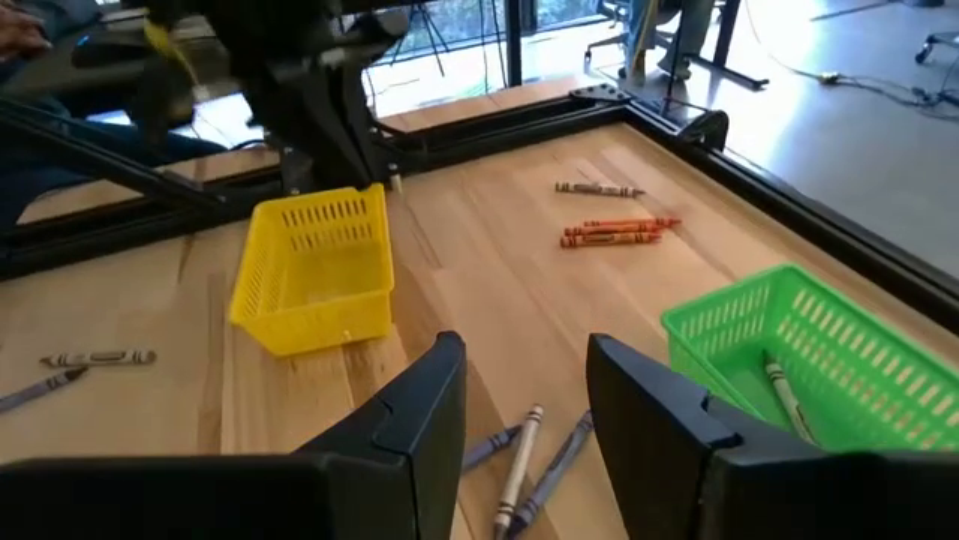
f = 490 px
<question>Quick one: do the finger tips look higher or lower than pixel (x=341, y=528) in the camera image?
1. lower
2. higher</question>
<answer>2</answer>
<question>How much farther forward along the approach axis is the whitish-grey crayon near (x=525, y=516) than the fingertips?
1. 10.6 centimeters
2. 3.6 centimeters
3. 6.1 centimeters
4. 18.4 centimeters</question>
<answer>1</answer>
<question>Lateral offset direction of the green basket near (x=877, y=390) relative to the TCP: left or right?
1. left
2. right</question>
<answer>2</answer>
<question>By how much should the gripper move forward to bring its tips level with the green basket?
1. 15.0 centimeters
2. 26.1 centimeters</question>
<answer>1</answer>
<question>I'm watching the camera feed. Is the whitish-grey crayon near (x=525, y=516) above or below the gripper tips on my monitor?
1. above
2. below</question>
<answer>2</answer>
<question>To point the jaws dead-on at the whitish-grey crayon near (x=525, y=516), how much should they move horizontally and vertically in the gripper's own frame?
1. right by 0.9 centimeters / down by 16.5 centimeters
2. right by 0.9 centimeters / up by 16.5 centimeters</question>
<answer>1</answer>
